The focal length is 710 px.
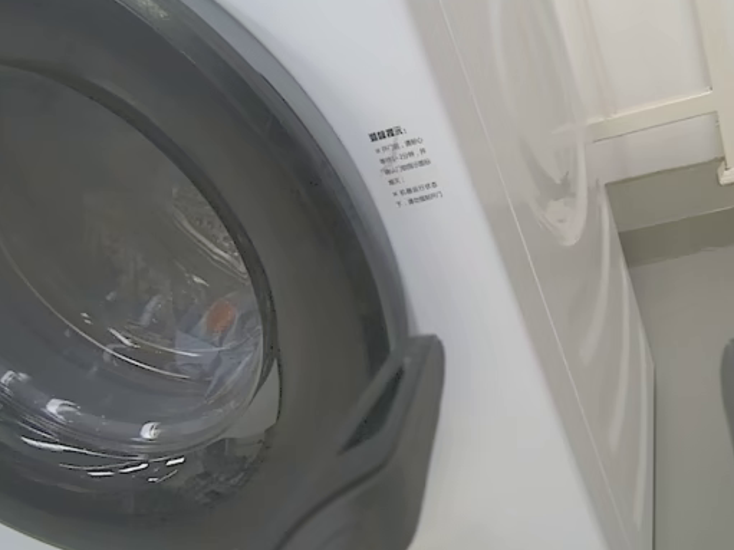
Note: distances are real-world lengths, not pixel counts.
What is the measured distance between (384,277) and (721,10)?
105.5 centimetres

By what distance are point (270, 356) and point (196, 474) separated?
14.0cm

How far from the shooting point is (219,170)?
42.5 centimetres

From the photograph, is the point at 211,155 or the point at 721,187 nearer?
the point at 211,155

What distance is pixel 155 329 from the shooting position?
65.9 cm

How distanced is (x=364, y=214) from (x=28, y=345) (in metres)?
0.375

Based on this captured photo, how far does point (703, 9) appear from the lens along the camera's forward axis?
113.4 centimetres

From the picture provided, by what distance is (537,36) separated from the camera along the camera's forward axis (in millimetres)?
639

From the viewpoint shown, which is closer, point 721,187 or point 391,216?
point 391,216

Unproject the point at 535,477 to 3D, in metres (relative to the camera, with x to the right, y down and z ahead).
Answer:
(0.117, 0.146, 0.493)

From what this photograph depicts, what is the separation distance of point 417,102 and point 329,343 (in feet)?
0.512

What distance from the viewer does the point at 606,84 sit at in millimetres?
1287

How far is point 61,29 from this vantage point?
421 millimetres

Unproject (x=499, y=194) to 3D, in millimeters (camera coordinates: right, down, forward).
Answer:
(81, -52, 442)

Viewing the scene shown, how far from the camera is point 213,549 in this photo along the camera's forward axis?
573 mm

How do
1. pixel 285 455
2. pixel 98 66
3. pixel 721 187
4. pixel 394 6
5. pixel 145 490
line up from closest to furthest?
pixel 394 6 → pixel 98 66 → pixel 285 455 → pixel 145 490 → pixel 721 187

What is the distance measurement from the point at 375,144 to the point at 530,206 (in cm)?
14.3

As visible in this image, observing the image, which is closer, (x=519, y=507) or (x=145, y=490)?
(x=519, y=507)

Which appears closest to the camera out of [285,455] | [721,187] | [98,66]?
[98,66]

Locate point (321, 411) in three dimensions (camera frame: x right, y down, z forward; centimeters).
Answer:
(-2.9, 8.8, 47.9)

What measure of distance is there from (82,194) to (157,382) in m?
0.181

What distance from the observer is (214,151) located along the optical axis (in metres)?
0.418

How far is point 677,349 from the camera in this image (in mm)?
957
